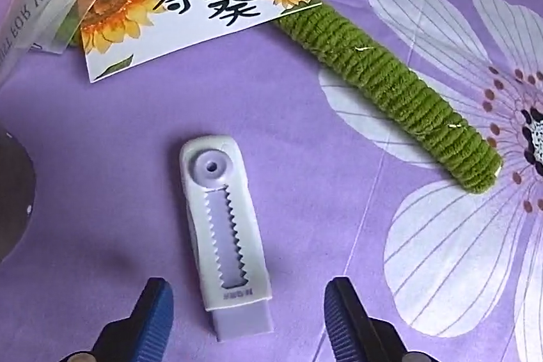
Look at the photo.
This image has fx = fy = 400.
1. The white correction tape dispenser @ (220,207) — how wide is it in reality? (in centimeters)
about 2.4 cm
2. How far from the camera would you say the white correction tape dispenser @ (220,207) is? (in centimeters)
about 14.5 cm
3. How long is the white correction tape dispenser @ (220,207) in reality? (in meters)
about 0.077 m
